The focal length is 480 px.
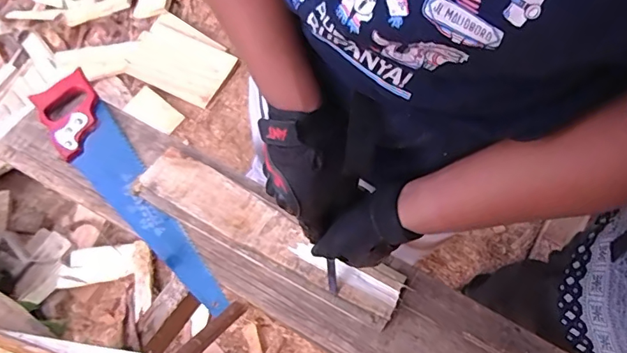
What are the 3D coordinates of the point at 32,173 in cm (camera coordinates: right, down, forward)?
(-42.2, -0.1, 79.0)

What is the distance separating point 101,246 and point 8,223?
1.387 feet

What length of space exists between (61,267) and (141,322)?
83.6 cm

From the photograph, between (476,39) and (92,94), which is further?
(92,94)

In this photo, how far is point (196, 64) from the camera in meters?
1.639

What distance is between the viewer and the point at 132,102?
1.601 m

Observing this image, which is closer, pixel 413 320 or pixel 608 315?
pixel 608 315

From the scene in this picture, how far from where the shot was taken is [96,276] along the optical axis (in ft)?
4.552

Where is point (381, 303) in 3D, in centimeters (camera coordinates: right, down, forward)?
(9.2, 17.0, 62.5)

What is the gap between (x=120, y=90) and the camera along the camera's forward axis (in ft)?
5.475

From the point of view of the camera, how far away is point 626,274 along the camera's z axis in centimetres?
51.7

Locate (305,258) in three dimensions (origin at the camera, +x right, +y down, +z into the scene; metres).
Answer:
(-0.008, 0.114, 0.659)

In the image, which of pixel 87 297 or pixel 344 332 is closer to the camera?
pixel 344 332

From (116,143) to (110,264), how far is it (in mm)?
717

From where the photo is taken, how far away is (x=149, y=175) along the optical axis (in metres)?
0.734

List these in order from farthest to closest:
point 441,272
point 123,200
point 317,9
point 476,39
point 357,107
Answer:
point 441,272
point 123,200
point 357,107
point 317,9
point 476,39

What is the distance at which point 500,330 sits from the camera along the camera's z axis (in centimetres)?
61.2

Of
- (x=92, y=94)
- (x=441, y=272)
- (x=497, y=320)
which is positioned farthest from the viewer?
(x=441, y=272)

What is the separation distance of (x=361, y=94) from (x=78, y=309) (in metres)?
1.276

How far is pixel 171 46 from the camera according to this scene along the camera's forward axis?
1.688 metres

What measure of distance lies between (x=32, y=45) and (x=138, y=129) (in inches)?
53.59

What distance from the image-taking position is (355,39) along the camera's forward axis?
31.8 centimetres

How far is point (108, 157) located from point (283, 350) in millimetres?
755
